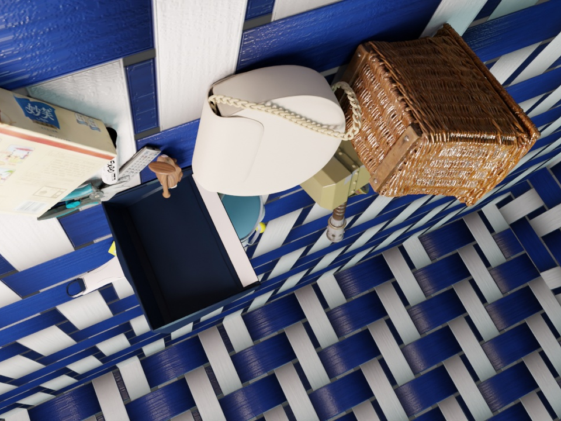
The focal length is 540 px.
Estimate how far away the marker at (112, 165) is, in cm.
73.4
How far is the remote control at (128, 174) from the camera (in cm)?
81.5
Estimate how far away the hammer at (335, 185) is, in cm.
111.1
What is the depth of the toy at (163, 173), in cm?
82.7
